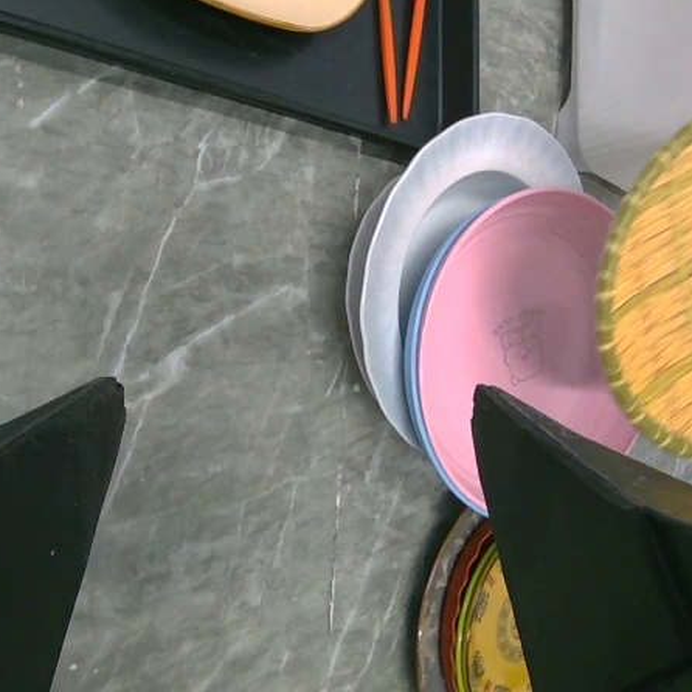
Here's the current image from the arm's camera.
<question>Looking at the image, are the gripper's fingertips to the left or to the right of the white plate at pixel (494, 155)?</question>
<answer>left</answer>
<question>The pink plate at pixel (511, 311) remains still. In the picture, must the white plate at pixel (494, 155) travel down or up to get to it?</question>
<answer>down</answer>
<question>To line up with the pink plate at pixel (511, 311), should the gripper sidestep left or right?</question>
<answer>right</answer>
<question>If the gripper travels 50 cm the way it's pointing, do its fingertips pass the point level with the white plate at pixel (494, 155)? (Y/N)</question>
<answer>Y</answer>
